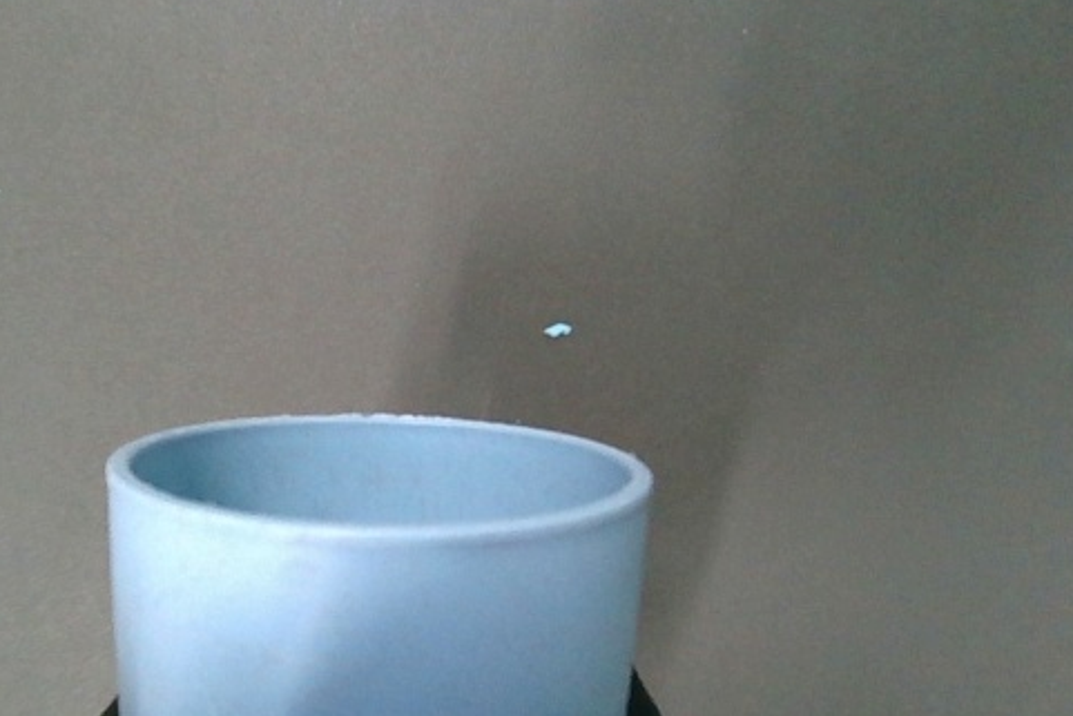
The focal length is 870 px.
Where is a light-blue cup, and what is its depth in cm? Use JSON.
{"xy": [380, 610], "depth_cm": 9.1}
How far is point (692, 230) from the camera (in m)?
0.240
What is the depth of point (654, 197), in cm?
24.0
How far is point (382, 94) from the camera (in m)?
0.239
